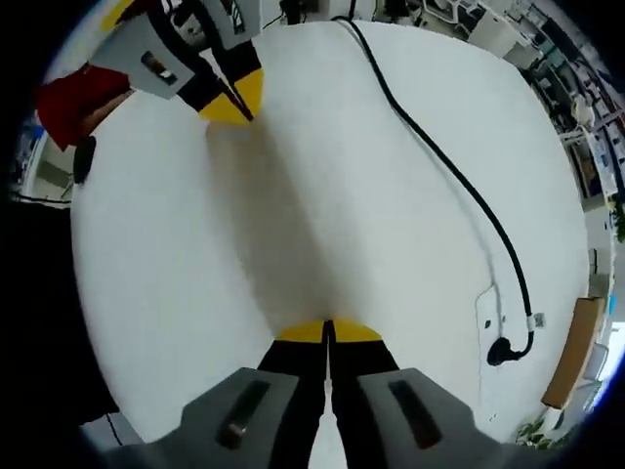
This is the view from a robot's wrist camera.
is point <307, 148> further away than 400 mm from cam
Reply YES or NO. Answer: NO
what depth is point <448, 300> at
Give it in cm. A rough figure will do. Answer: 16 cm
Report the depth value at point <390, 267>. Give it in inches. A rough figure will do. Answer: 6 in
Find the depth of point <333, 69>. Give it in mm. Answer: 192 mm
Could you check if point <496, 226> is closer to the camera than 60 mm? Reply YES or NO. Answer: NO
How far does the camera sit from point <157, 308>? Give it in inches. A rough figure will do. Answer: 6 in
